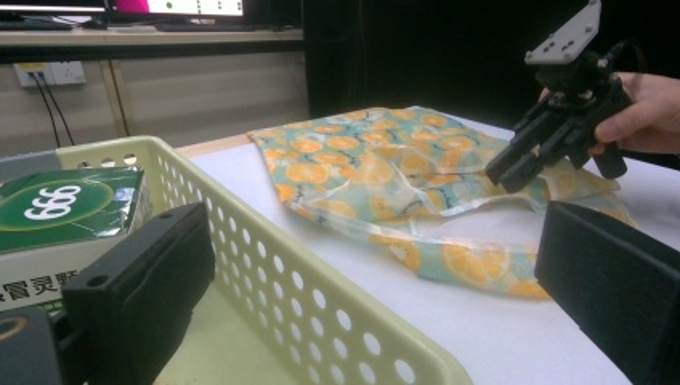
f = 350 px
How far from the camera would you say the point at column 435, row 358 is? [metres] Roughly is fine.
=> 0.11 metres
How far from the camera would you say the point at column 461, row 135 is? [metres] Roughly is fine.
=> 0.56 metres
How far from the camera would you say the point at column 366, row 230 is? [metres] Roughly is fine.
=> 0.29 metres
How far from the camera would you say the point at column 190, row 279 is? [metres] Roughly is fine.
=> 0.08 metres
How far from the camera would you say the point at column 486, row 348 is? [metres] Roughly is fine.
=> 0.21 metres
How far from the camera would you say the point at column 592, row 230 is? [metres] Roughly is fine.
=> 0.07 metres
